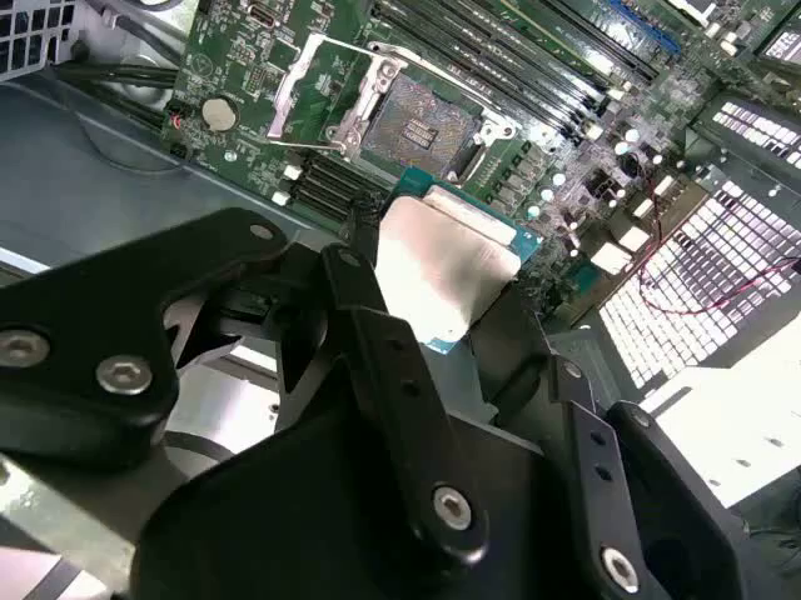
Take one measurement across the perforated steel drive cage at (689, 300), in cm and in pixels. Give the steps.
True size ~ 11.1 cm
Opposite edges: (624, 364), (777, 216)
Size in pixels = sqrt((777 - 624)**2 + (364 - 216)**2) = 213 px
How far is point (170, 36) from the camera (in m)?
0.297
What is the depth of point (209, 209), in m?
0.300
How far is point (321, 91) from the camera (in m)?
0.298
